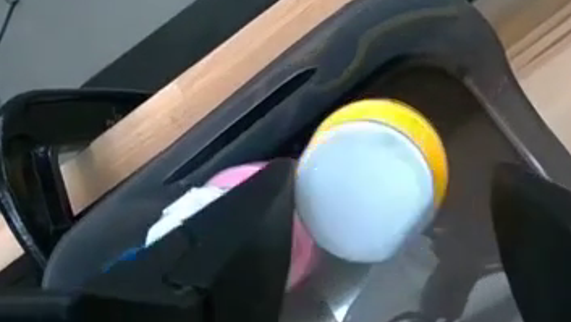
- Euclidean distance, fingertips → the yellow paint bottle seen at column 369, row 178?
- 1.8 cm
